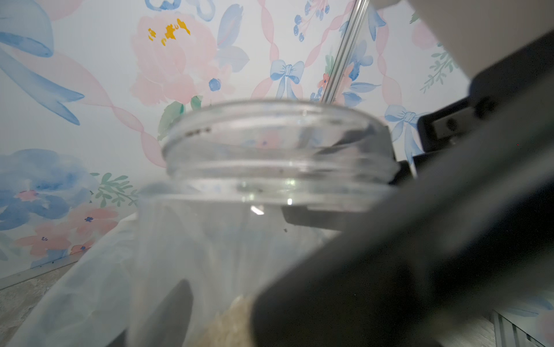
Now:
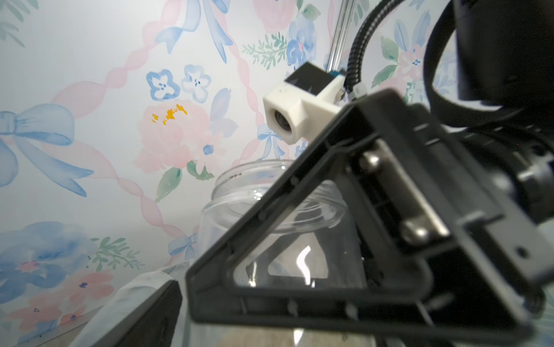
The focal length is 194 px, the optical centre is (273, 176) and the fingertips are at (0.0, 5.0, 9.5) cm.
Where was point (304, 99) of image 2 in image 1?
out of view
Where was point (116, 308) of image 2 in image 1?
[118, 239]
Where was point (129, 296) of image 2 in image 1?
[131, 228]
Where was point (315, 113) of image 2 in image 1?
out of view
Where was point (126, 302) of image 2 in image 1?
[129, 234]
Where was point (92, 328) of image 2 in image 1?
[91, 258]
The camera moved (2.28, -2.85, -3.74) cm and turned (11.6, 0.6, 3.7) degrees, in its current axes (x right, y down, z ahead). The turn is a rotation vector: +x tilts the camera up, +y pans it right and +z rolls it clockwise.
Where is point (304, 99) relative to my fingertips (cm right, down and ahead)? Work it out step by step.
In image 1: out of view, so can't triangulate
Depth ≈ 12.0 cm
Right of the camera ≈ 1.9 cm
Down from the camera ≈ -4.5 cm
Offset = (right, down, depth) − fingertips = (1.9, -4.5, 12.0) − (0.0, 5.0, 9.5) = (1.9, -9.5, 2.5) cm
Would closing now pinch that exact spot? no
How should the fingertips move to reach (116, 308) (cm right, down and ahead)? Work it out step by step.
In image 1: (118, 239)
Lens distortion: small
With the camera's turn undone = (118, 239) rotated by (-11.6, -0.6, -3.7) degrees = (105, 299)
Parallax in x = 105 − 116 = -11 px
Pixels from centre = 105 − 273 = -168 px
Depth = (focal length × move right − pixels from centre × move ahead) ÷ parallax = (194 × 2.28 − (-168) × (-3.74)) ÷ (-11) = (442.32 − 628.32) ÷ (-11) = -186 ÷ (-11) = 16.9 cm
Right of the camera ≈ -13.7 cm
Down from the camera ≈ 10.8 cm
Offset = (right, down, depth) − fingertips = (-13.7, 10.8, 16.9) − (0.0, 5.0, 9.5) = (-13.7, 5.8, 7.4) cm
Would closing now pinch that exact spot? no
